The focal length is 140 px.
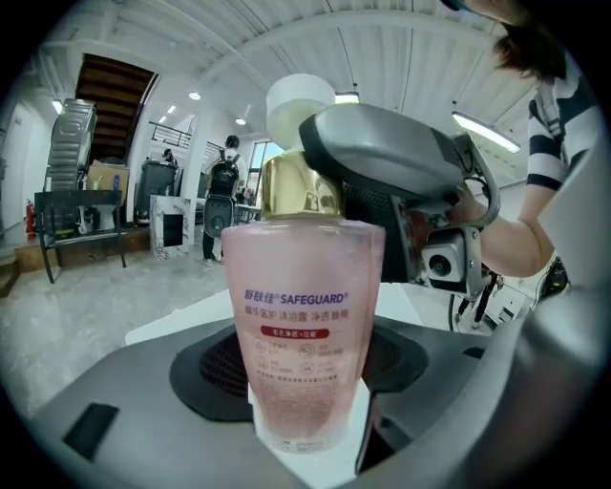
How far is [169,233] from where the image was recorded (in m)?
1.42

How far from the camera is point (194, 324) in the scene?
0.892 ft

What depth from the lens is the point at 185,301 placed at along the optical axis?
98.3 centimetres

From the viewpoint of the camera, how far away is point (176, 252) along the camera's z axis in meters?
1.56

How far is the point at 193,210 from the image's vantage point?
197.6 centimetres

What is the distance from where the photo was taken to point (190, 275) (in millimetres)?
1348

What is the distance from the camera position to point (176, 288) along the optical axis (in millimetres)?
1061

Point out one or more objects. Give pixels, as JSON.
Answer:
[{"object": "pink Safeguard pump bottle", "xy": [304, 325]}]
